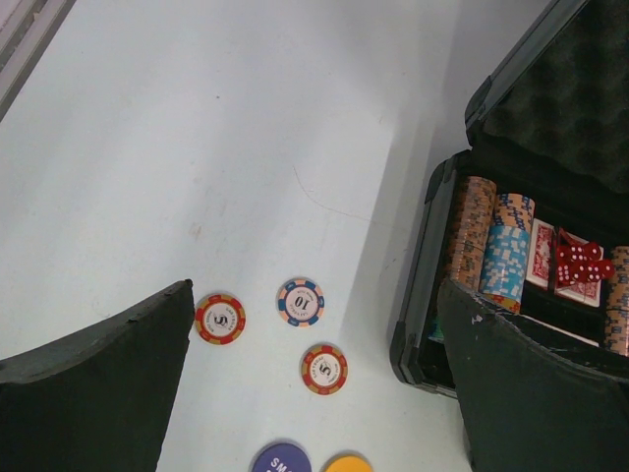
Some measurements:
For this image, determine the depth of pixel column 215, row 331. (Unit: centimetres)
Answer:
33.9 centimetres
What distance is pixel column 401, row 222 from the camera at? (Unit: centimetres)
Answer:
40.7 centimetres
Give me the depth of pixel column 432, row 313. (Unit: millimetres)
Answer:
350 millimetres
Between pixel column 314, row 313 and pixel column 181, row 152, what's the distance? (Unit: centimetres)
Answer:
17.9 centimetres
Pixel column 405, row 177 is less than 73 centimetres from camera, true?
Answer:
yes
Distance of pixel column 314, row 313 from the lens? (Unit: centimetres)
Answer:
36.4 centimetres
